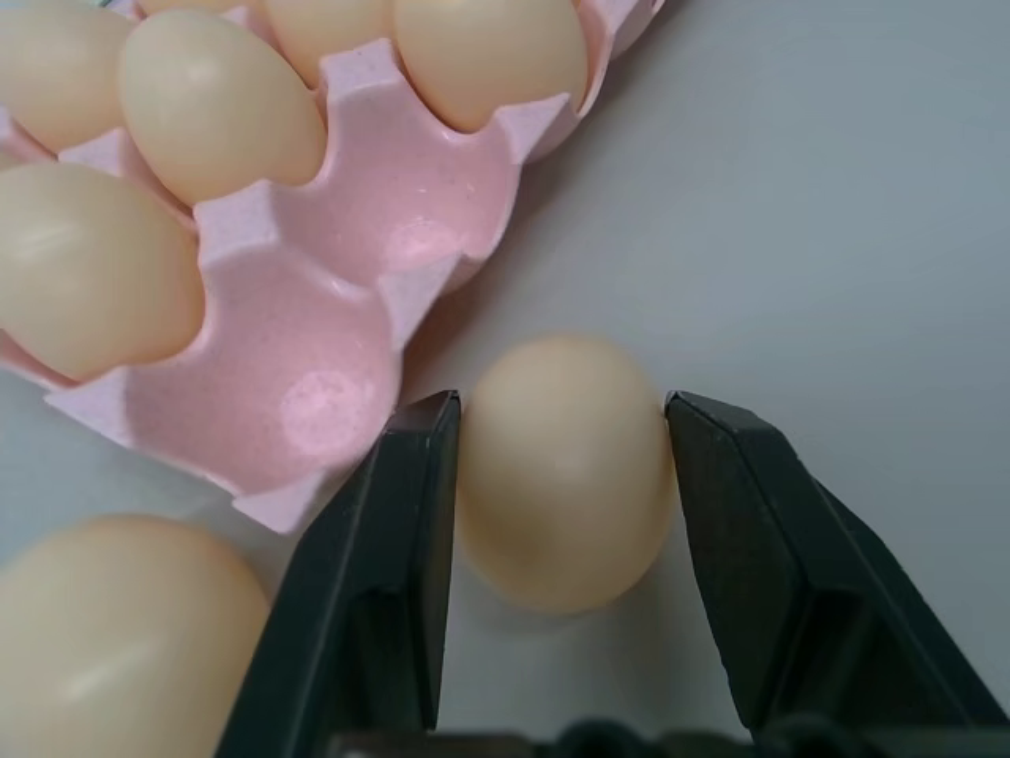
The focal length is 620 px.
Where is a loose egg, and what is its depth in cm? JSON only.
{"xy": [565, 469], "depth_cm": 9.1}
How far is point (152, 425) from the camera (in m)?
0.112
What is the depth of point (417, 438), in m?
0.080
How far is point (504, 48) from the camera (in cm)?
12.9
